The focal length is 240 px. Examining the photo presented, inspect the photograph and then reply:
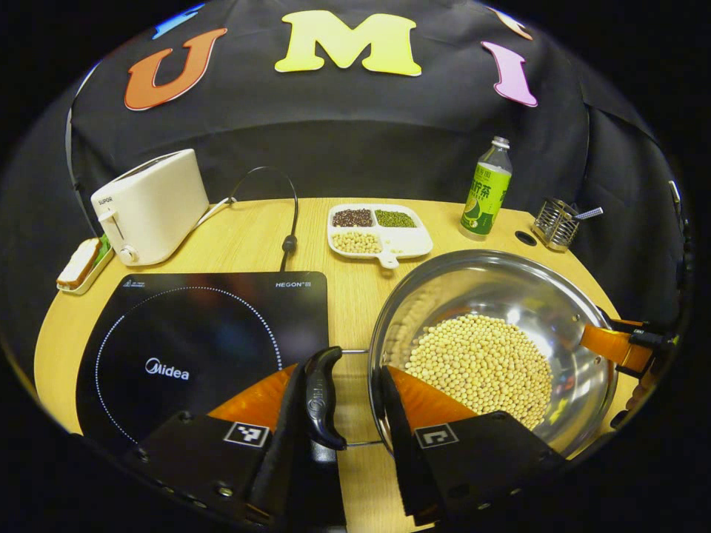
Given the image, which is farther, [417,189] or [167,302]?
[417,189]

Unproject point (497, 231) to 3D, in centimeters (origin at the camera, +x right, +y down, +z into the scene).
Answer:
(27.0, -7.7, 38.9)

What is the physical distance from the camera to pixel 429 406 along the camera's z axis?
0.089m

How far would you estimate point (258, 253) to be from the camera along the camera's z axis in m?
0.306

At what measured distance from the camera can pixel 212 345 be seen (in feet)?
0.549

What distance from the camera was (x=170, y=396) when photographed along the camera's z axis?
0.380 ft

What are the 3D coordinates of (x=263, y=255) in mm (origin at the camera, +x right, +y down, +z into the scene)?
(-125, -18, 303)

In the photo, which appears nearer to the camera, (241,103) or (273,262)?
(273,262)

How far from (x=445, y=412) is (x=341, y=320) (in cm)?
15.8

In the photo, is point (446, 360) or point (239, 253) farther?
point (239, 253)

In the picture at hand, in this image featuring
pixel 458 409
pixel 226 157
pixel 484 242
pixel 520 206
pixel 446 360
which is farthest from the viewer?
pixel 520 206

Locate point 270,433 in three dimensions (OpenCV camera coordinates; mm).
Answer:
(-32, 73, 65)

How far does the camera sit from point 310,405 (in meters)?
0.103

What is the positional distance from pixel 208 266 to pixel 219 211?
0.659ft

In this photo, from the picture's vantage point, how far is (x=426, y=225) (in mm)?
387

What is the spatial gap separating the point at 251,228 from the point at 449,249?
31.7 cm

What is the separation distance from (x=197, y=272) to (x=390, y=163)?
1.557 feet

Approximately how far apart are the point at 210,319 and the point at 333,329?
0.396 ft

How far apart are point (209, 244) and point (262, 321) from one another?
0.213 m

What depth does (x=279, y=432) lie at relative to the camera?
69mm

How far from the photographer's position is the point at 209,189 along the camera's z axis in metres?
0.495

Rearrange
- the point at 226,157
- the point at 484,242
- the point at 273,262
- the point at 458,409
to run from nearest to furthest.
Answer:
1. the point at 458,409
2. the point at 273,262
3. the point at 484,242
4. the point at 226,157

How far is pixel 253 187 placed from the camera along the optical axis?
51.8 cm
